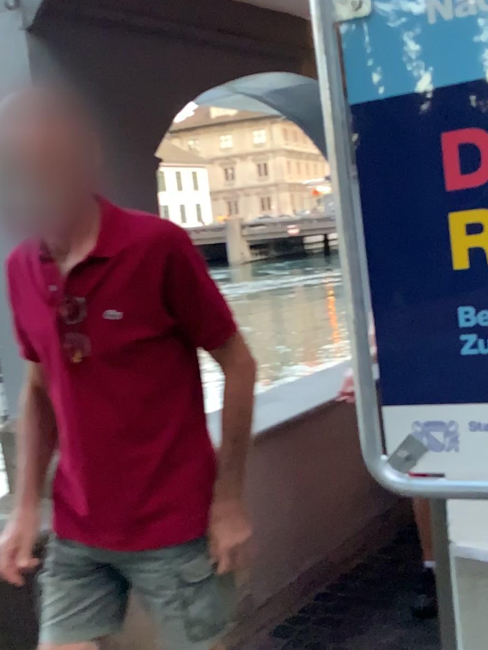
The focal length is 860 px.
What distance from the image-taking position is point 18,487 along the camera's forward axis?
1.95 m

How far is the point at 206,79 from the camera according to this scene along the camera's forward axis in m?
2.98

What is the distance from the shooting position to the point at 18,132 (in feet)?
5.28

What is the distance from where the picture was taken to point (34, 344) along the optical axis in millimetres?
1884

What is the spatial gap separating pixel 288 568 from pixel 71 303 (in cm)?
179

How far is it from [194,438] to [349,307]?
688 mm

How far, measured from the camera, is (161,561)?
174 centimetres

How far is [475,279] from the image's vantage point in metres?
1.05

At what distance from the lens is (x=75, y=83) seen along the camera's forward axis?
247cm

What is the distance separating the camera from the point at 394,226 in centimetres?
109

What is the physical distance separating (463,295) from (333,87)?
31 centimetres

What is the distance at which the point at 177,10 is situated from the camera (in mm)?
2756

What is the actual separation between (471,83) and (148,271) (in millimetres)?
800

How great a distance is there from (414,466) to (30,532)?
3.27 ft

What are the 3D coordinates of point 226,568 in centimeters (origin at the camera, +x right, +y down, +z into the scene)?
(-3, 50, 176)

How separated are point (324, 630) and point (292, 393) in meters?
0.95

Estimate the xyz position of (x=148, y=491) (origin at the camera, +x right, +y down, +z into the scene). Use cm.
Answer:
(-19, 33, 171)

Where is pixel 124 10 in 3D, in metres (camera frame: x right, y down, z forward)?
(-0.35, -0.92, 2.56)
